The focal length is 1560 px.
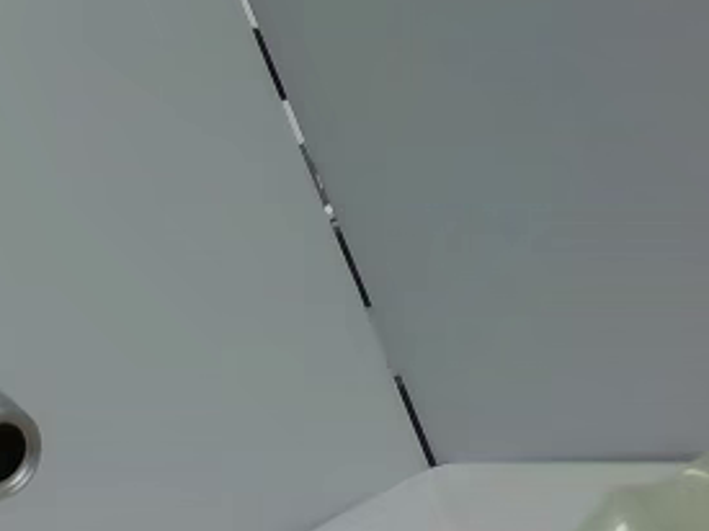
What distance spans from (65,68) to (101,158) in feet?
0.199

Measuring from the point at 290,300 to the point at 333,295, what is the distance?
32mm

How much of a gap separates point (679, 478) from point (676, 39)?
217 mm

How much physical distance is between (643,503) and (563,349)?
0.276 meters

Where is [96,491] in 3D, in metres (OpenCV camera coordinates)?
(-0.156, 0.137, 0.950)

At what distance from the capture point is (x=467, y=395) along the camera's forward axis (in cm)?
99.4

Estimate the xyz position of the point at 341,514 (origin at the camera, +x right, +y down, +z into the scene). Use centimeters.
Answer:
(-0.9, 15.9, 101.8)

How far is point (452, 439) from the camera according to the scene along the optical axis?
1.027 m

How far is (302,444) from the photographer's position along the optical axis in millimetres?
1013

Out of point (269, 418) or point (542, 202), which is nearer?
point (542, 202)

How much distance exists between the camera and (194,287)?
988mm

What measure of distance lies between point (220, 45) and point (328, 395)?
0.240 m

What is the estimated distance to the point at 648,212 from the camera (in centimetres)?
80.3

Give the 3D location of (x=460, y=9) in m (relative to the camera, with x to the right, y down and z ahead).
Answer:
(0.058, -0.141, 0.854)

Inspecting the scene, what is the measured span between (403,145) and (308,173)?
10.7 cm

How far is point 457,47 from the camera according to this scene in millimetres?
869

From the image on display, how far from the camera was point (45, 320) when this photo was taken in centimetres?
94.2

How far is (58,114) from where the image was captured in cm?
95.5

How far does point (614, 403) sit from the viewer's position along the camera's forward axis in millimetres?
885
